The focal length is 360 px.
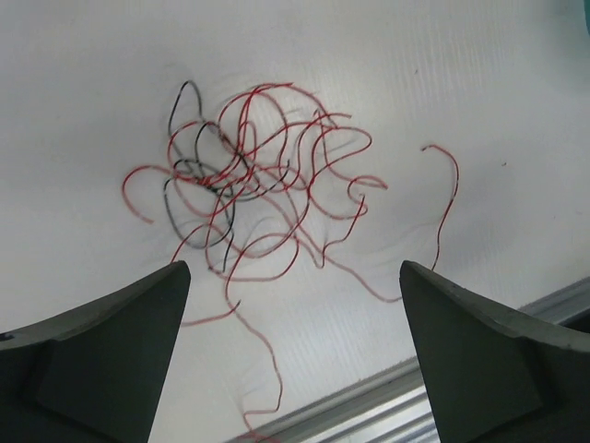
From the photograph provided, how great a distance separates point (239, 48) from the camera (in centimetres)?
23.7

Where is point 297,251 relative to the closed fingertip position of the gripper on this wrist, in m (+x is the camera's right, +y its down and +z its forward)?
(0.011, 0.001, 0.142)

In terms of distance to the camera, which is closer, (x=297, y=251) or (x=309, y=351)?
(x=297, y=251)

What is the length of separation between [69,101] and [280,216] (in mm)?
160

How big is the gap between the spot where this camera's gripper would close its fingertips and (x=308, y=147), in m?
0.140

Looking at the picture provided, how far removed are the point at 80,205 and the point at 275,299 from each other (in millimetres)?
162

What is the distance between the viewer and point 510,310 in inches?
3.52

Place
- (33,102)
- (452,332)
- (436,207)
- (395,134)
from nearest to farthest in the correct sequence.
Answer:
1. (452,332)
2. (33,102)
3. (395,134)
4. (436,207)

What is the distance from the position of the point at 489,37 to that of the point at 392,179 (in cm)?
12.7

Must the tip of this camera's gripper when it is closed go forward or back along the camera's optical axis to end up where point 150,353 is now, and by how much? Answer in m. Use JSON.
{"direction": "back", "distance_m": 0.038}

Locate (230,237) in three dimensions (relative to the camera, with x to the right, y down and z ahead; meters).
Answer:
(-0.043, 0.007, 0.279)

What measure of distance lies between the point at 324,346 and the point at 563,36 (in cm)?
32.1

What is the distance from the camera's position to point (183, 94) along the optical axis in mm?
241

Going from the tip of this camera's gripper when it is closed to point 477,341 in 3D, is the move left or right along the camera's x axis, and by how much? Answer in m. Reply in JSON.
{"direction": "right", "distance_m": 0.047}

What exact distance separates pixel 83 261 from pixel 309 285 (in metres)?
0.174

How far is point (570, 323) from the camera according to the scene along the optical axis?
0.379 metres

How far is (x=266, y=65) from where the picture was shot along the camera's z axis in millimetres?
243

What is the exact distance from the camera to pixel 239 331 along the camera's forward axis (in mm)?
307

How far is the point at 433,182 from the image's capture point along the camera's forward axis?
29.1 cm

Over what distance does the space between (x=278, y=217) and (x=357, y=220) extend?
64mm

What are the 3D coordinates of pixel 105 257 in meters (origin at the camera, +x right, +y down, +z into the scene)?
(-0.133, 0.021, 0.267)

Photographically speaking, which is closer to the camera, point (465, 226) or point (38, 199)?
point (38, 199)

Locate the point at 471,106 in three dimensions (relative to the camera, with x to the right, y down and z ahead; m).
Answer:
(0.146, -0.096, 0.276)

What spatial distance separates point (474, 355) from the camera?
0.085m

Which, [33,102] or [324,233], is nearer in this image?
[33,102]

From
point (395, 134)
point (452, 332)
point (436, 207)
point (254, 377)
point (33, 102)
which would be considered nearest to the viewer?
point (452, 332)

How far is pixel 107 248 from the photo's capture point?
26.5 cm
